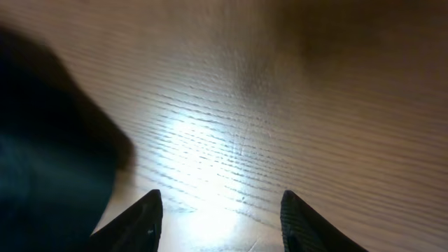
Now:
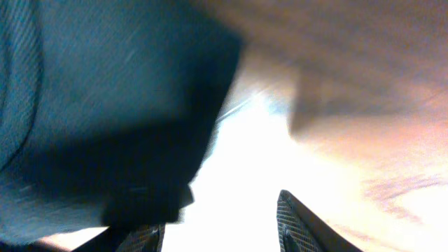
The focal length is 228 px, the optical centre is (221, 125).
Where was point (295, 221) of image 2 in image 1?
on the gripper
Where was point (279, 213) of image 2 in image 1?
on the gripper
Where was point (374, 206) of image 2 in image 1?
out of view
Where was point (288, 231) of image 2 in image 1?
on the gripper
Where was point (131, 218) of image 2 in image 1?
on the gripper
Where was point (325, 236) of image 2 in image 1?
on the gripper
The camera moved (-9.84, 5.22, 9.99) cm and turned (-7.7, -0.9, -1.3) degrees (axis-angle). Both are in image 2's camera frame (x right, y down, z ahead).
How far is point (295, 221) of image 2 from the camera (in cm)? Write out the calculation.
Match in image 1: it moves with the camera, so can't triangulate
Depth ≈ 7.3 cm
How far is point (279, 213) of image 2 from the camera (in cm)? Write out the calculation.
Match in image 1: it moves with the camera, so can't triangulate
Depth ≈ 9.1 cm
